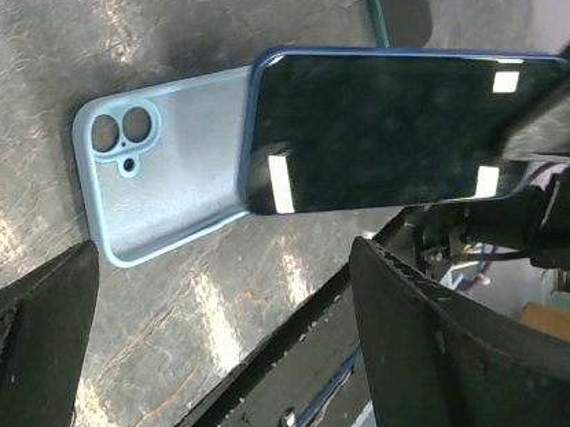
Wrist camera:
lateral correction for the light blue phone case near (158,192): Left.
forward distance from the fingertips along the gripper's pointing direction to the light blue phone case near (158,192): 8 cm.
